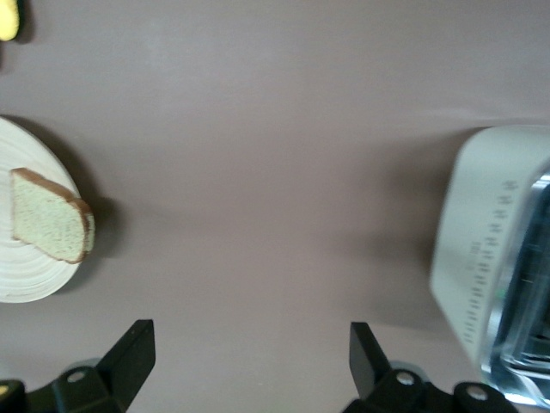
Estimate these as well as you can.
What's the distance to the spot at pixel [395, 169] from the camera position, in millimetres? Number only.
432
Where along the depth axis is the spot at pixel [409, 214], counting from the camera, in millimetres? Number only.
446
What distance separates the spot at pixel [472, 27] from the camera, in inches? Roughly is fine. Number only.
15
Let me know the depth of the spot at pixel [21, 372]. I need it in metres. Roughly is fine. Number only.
0.63
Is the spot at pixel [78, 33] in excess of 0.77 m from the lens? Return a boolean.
false
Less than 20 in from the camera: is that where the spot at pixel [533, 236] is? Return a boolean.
true
